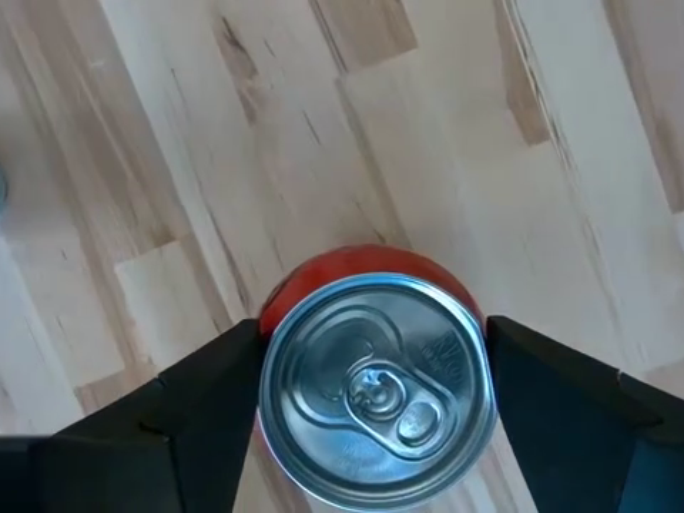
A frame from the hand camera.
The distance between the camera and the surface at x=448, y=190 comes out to 223 mm.
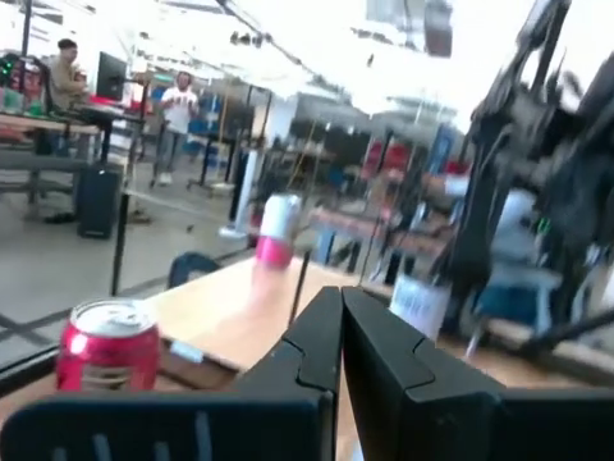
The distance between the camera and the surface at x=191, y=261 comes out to 691 mm.
